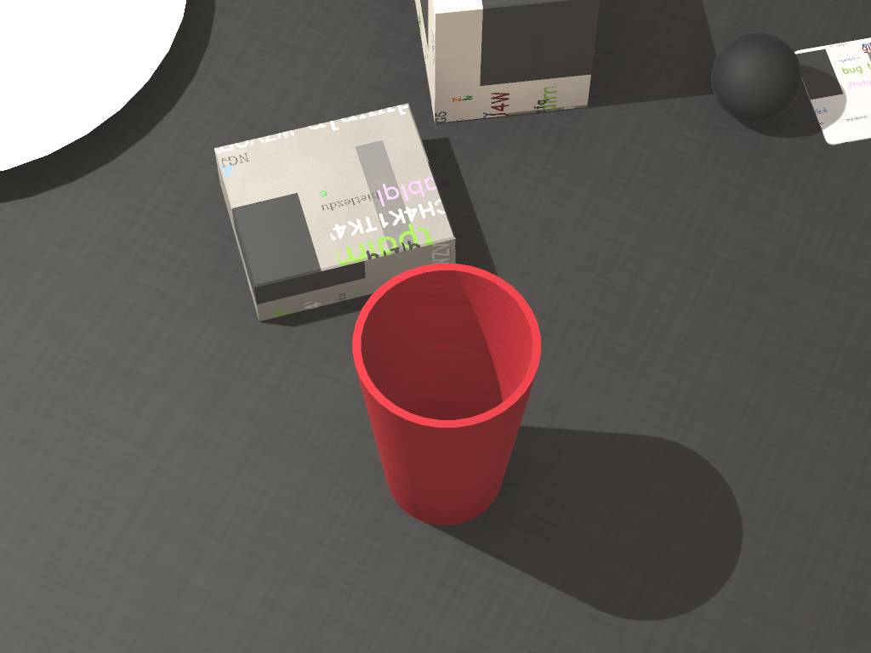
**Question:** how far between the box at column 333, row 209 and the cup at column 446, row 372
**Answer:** around 97 millimeters

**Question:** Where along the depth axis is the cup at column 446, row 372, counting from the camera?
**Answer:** around 755 millimeters

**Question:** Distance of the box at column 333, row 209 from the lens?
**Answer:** around 805 millimeters

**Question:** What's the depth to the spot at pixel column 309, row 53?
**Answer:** around 883 millimeters

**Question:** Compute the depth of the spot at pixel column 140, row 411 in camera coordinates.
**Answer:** around 790 millimeters

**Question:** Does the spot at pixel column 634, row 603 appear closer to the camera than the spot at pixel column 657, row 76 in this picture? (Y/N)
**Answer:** Y

